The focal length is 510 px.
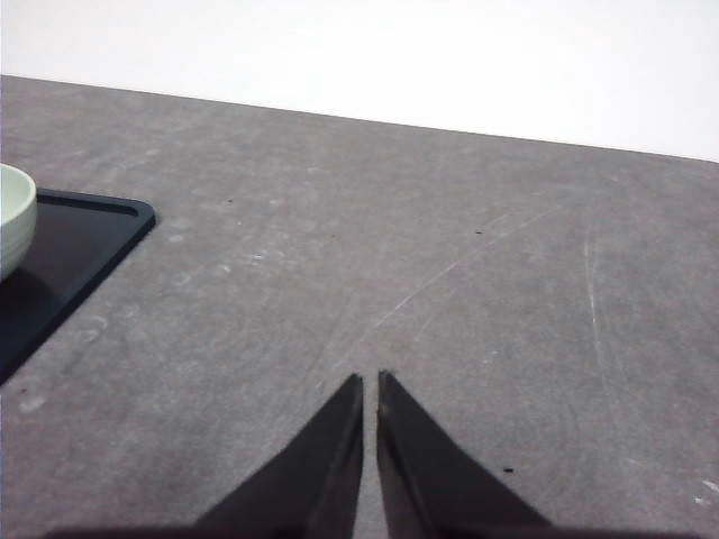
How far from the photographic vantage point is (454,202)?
50.8 centimetres

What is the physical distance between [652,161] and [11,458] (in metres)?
0.734

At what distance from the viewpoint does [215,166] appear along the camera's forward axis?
1.718 ft

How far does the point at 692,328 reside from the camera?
366 millimetres

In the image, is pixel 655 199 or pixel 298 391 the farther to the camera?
pixel 655 199

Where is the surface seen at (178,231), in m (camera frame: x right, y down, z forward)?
(-0.153, -0.029, 0.409)

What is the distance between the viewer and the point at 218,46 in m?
0.672

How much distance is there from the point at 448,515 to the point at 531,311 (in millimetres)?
313

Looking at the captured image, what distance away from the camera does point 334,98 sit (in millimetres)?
696

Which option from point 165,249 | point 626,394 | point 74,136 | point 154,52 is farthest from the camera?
point 154,52

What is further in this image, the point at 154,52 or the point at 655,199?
the point at 154,52

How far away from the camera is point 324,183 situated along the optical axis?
51.5 cm

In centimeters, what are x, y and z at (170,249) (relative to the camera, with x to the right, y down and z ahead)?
(-15.0, -1.4, 38.5)

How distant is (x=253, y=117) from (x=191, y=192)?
0.235 metres

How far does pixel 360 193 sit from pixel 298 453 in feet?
1.409

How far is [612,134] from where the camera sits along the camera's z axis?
0.693 meters

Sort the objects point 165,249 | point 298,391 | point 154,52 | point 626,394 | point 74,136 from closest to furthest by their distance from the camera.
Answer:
1. point 298,391
2. point 626,394
3. point 165,249
4. point 74,136
5. point 154,52

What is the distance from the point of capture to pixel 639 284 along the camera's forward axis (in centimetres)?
40.9

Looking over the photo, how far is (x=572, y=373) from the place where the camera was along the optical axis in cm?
31.5

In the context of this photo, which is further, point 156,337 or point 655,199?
point 655,199

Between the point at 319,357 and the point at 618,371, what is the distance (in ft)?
0.614

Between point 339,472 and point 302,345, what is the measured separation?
234 mm

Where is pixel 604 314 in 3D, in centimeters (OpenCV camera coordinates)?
(17.1, 3.4, 36.9)
